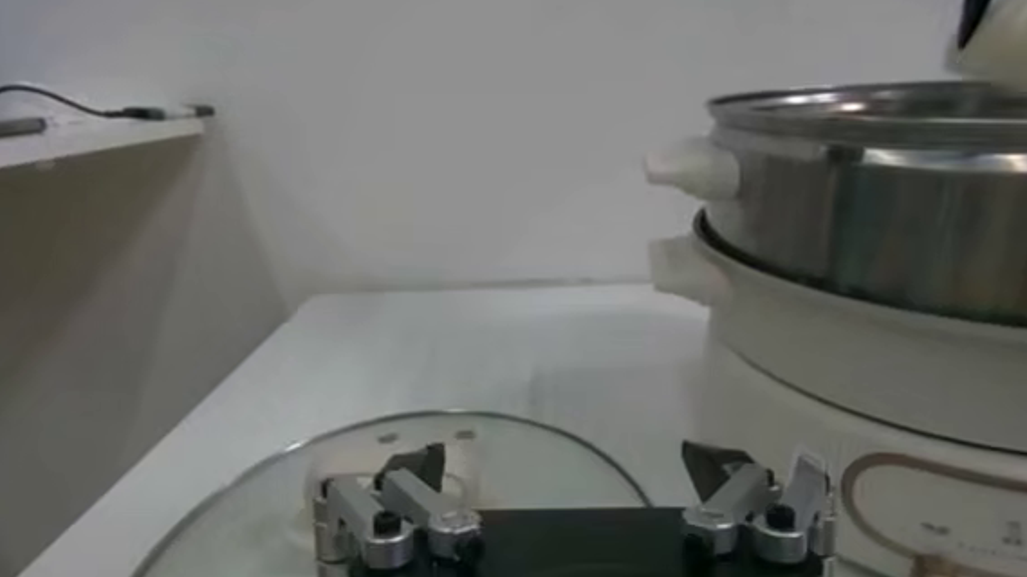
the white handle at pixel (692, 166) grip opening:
2 in
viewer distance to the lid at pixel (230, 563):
13 in
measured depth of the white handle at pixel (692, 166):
12 in
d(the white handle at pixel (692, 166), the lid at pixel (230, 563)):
13 in
